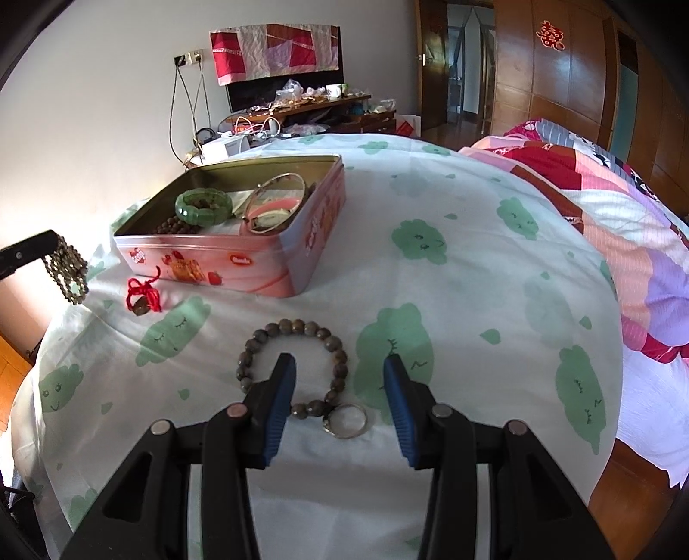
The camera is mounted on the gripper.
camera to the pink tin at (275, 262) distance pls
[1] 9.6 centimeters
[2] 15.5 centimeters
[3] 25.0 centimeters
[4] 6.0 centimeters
2
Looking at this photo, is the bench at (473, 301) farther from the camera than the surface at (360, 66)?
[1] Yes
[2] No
2
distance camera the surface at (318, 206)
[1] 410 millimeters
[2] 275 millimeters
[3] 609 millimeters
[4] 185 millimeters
4
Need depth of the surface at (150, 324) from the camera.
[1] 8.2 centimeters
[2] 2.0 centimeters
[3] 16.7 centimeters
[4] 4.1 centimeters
3
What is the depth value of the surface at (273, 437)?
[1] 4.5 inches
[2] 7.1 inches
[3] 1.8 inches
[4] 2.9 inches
4
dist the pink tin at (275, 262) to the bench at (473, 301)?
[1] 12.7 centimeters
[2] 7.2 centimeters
1
